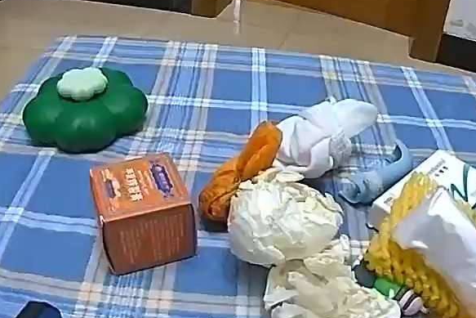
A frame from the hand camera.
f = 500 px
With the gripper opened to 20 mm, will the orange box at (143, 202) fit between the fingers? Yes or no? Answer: No
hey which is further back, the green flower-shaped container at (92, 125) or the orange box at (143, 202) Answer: The green flower-shaped container
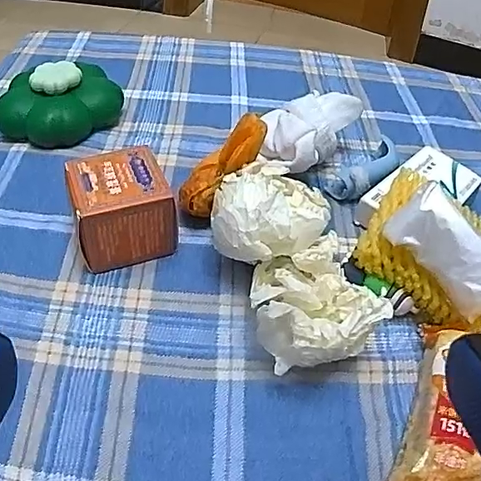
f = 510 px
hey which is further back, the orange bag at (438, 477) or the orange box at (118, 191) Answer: The orange box
